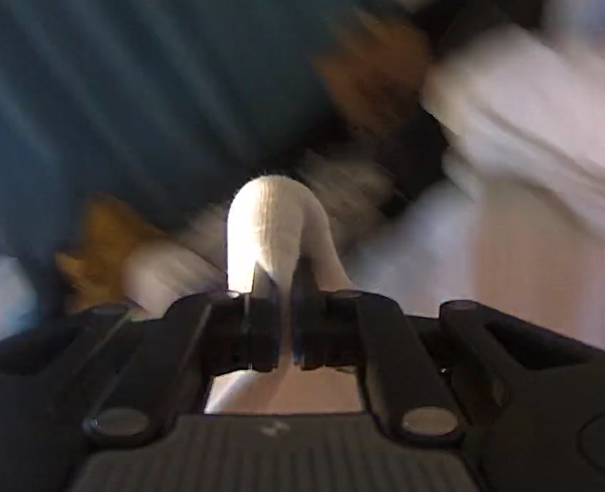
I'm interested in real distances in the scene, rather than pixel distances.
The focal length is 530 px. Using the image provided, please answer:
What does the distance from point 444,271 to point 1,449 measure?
36.3 centimetres

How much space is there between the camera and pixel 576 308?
296mm

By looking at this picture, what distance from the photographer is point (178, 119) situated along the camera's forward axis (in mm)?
1472

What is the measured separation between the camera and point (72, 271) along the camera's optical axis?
1.112 m

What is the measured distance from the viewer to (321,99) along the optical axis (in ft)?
5.376

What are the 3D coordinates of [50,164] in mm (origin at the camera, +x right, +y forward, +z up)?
(-664, 1280, 196)

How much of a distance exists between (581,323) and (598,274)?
0.146 feet

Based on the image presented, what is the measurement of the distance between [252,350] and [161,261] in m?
0.923

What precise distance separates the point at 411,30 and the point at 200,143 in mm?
682

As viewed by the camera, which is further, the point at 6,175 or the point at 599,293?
the point at 6,175

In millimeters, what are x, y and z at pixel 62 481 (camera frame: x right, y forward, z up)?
(-25, 49, -26)

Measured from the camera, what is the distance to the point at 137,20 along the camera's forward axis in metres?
1.400

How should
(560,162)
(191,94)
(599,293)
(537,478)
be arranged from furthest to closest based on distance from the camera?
(191,94), (560,162), (599,293), (537,478)

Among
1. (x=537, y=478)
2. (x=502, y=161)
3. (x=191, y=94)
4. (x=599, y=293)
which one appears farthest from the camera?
(x=191, y=94)

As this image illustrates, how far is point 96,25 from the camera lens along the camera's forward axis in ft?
4.360

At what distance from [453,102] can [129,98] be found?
1076 mm

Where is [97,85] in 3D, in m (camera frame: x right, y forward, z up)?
(-0.580, 1.364, 0.437)

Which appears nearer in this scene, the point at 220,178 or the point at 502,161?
the point at 502,161

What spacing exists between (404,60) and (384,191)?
44.4cm

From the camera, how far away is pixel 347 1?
1.670 meters

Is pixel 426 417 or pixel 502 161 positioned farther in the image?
pixel 502 161

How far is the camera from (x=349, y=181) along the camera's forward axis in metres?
1.184

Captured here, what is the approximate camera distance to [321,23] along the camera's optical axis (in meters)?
1.637
